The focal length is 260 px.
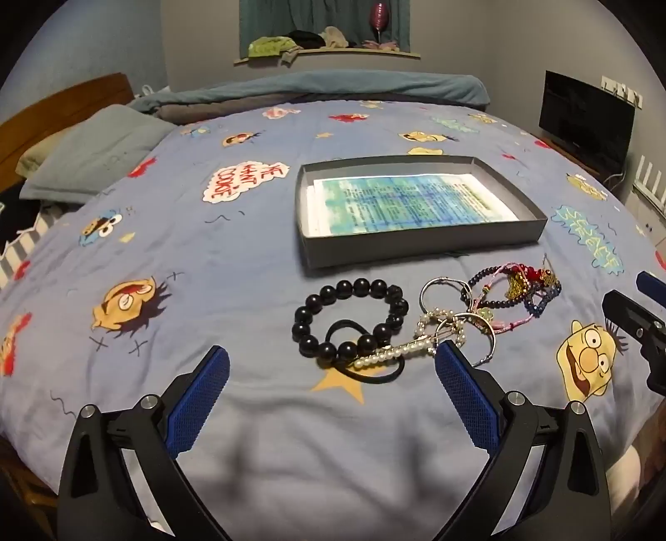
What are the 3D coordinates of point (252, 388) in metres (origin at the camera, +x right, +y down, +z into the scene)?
(-0.057, 0.081, 0.163)

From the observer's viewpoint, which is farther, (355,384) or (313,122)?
(313,122)

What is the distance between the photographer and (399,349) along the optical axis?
0.174 meters

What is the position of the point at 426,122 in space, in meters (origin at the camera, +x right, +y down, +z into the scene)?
(0.287, -0.472, 0.656)

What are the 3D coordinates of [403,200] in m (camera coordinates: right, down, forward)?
(0.093, -0.099, 0.325)

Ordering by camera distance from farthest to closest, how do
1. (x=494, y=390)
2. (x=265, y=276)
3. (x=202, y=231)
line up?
(x=202, y=231) → (x=265, y=276) → (x=494, y=390)

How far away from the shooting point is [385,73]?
3.072 ft

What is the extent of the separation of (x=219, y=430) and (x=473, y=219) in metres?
0.348

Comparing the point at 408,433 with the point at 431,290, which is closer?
the point at 408,433

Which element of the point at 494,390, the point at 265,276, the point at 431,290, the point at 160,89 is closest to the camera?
the point at 494,390

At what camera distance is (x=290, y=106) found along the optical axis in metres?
0.890

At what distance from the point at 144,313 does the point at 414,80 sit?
1.330 m

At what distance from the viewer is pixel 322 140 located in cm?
53.4

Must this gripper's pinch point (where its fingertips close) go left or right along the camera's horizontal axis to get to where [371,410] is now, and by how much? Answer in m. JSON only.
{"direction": "right", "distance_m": 0.025}

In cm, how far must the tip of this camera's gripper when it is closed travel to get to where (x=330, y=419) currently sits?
6.2

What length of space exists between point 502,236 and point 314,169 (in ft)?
0.891

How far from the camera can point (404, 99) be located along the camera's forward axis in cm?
95.8

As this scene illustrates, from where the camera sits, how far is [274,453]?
5.26 inches

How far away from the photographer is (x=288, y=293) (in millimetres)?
229

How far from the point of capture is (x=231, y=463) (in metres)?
0.126

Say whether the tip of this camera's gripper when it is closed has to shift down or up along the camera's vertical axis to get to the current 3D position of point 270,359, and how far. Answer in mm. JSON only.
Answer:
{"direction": "down", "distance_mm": 28}

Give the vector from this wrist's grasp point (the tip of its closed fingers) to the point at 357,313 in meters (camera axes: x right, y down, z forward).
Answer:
(0.020, -0.003, 0.076)

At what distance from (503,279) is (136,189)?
0.678 meters

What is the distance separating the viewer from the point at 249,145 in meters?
0.555

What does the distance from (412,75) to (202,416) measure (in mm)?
1409

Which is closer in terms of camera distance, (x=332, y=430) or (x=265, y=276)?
(x=332, y=430)

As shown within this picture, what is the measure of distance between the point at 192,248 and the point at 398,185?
0.982ft
